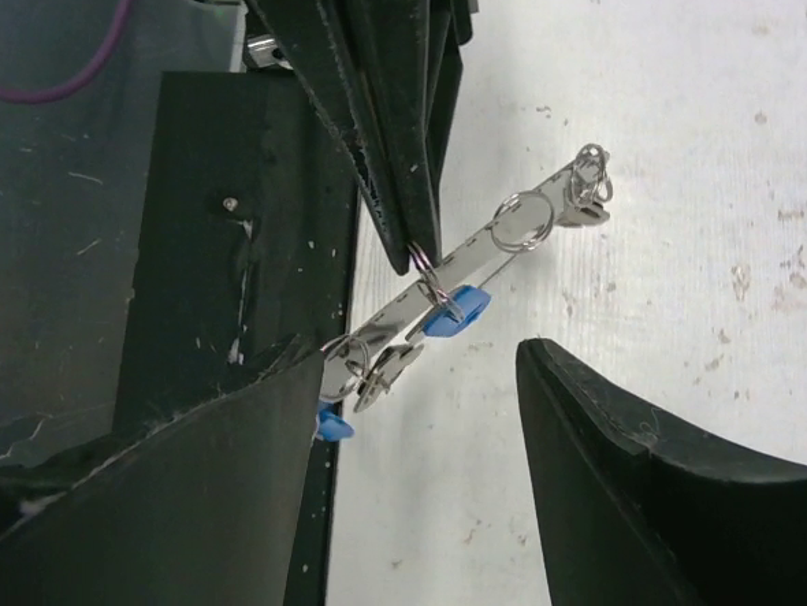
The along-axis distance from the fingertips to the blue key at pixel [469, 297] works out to 34 mm.
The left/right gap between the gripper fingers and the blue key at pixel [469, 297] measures 16 mm right.
